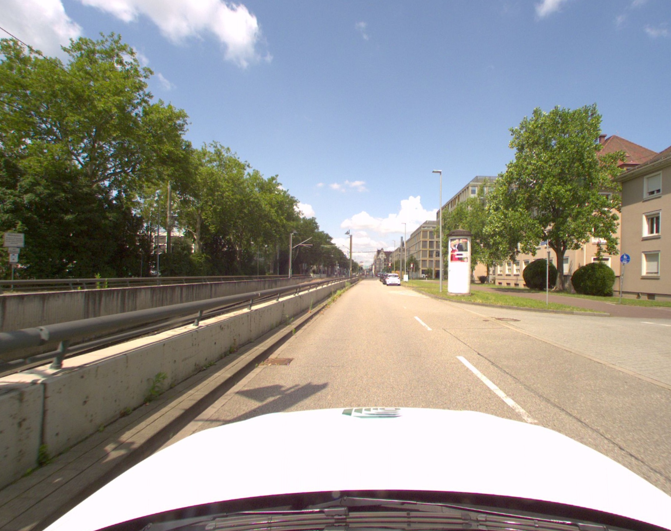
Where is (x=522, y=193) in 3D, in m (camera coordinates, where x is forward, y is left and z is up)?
(28.84, -15.78, 5.96)

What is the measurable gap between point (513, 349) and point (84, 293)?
14.4 m

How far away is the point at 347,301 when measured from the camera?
1997cm

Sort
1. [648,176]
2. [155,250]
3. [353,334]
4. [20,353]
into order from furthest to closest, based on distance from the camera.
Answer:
[155,250], [648,176], [353,334], [20,353]

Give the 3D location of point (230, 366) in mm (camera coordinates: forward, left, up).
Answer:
(5719, 1596, -1551)

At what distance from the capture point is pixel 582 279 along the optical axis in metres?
29.6

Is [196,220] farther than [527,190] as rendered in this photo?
Yes

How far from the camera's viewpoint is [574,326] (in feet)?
34.5

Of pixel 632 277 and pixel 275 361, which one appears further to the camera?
pixel 632 277

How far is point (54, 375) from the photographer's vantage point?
3051 mm

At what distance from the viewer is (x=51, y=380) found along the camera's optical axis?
9.73ft

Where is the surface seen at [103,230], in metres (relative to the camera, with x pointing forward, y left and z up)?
(28.10, 16.86, 2.54)

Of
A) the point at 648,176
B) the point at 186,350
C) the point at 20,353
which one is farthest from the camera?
the point at 648,176

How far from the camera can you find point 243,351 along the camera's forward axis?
6.69 m

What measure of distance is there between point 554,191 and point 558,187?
241 centimetres

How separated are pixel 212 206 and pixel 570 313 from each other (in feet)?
132

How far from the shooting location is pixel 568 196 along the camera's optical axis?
25349mm

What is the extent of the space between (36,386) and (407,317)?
35.9ft

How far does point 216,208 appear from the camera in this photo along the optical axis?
42968mm

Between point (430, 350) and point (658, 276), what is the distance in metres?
28.4

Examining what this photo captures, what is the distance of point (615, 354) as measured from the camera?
6.53m

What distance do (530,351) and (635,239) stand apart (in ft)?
95.0
